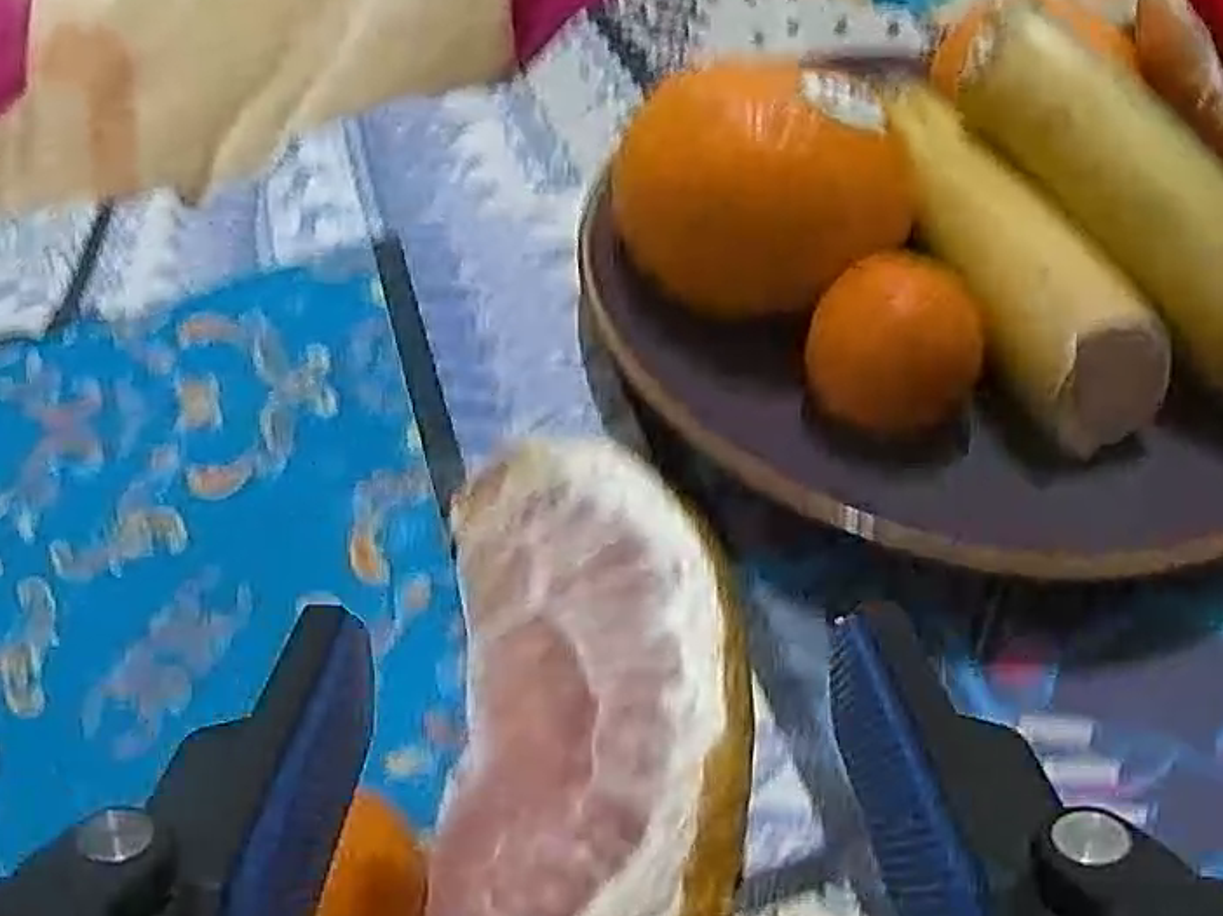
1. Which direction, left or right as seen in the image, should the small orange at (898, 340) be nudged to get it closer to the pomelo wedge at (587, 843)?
left
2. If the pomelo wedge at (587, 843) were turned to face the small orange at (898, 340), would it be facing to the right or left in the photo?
right
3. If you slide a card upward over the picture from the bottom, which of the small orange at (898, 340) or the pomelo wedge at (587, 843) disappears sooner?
the pomelo wedge
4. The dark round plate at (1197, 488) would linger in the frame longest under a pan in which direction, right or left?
right
